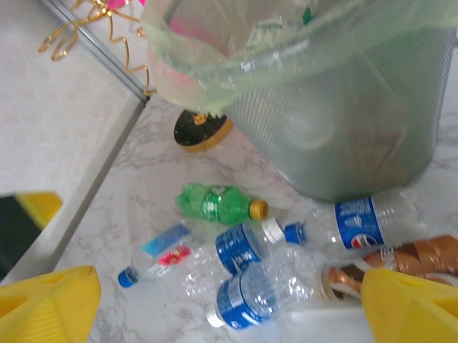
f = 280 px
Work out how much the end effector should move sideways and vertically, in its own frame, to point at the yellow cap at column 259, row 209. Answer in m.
Right by 0.040 m, then down by 0.144 m
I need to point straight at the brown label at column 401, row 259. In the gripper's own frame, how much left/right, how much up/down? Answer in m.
Right by 0.166 m, then down by 0.118 m
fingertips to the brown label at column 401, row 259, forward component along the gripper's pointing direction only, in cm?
14.5 cm
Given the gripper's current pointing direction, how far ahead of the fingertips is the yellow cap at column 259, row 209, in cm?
27.7 cm
